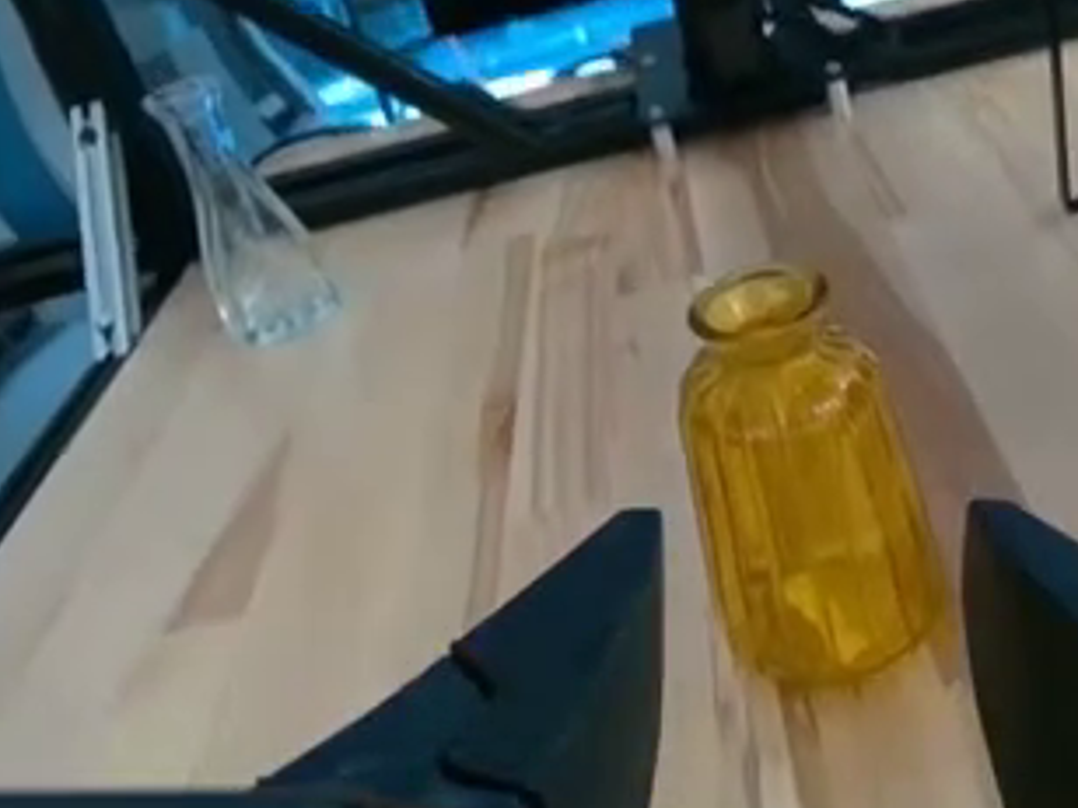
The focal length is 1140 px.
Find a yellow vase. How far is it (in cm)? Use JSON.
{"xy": [806, 491], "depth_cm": 28.6}
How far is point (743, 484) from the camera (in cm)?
28.5
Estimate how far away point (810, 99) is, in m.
0.690
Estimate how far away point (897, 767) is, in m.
0.290
